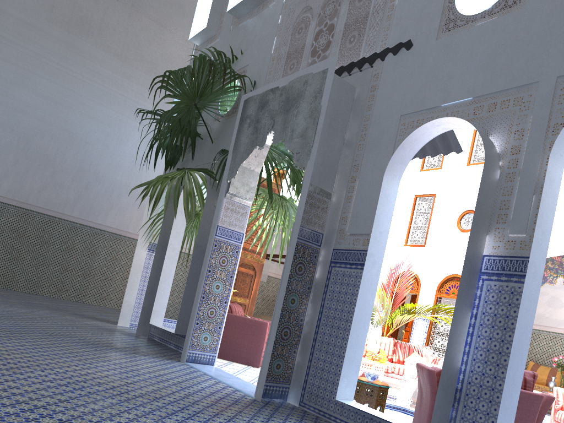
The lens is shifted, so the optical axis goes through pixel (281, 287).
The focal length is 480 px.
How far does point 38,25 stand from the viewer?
7.62m

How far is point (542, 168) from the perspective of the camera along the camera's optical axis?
2285 millimetres

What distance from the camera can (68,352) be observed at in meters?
3.37

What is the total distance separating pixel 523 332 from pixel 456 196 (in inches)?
258

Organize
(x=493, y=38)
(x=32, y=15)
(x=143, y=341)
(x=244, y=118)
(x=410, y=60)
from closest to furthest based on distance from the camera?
(x=493, y=38) < (x=410, y=60) < (x=244, y=118) < (x=143, y=341) < (x=32, y=15)

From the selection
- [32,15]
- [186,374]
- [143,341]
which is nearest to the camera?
[186,374]

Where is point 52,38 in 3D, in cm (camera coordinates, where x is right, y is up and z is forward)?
(-369, 400, 775)

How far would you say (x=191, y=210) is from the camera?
484 cm

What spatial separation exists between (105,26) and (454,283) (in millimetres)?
7285

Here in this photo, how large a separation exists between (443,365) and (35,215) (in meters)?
7.47

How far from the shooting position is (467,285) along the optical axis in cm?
238

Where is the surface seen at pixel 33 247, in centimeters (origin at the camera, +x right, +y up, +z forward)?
(-405, 66, 787)

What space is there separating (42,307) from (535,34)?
582 cm

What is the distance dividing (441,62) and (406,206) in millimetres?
6221

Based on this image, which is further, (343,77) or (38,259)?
(38,259)

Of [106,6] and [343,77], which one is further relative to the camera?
[106,6]

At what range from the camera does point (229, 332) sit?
18.0 feet

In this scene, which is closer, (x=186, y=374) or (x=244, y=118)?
(x=186, y=374)

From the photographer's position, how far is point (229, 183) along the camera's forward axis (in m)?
4.18

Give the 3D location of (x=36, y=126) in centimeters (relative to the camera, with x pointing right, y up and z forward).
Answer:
(-394, 259, 773)

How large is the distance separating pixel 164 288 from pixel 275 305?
7.76 ft

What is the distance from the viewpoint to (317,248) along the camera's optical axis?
3.42m

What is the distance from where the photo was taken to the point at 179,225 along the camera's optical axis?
528 cm
